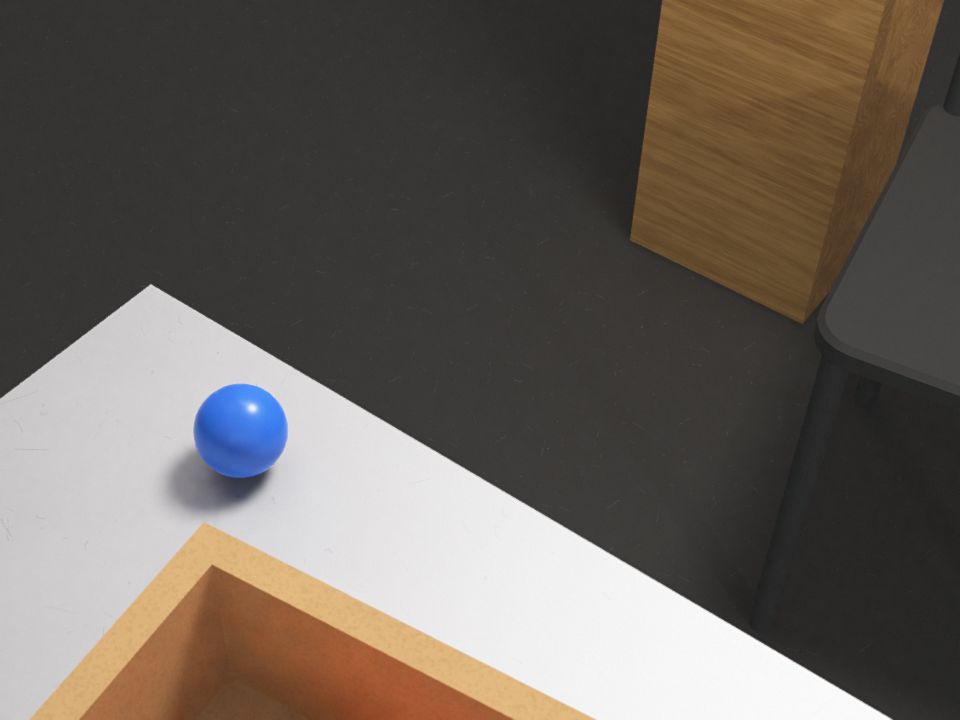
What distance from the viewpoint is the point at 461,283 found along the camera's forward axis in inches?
81.21

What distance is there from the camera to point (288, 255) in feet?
6.860

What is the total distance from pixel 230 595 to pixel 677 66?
1468 millimetres

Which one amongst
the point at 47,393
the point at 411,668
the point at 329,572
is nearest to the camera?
the point at 411,668

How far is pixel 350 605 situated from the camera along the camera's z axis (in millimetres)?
518

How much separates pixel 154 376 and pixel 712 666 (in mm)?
281

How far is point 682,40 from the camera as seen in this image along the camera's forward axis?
6.119 feet

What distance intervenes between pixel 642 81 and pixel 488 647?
1.898 meters

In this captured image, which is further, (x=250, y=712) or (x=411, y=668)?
(x=250, y=712)

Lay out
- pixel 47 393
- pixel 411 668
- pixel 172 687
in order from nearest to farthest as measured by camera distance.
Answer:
pixel 411 668
pixel 172 687
pixel 47 393

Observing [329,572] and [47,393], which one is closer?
[329,572]

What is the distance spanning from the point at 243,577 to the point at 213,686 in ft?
0.222

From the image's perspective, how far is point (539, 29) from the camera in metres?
2.485

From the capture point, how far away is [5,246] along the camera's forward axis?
2.086 metres

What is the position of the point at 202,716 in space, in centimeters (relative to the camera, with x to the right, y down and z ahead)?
(-10.4, 13.3, 56.8)

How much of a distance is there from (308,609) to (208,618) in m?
0.047

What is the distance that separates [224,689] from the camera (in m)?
0.577

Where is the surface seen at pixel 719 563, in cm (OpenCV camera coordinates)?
(27.6, 23.4, 175.2)

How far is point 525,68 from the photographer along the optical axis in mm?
2409

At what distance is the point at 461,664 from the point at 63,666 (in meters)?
0.175

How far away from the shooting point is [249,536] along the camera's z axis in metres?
0.630

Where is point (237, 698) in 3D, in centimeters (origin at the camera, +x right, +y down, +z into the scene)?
(-9.1, 12.8, 57.4)
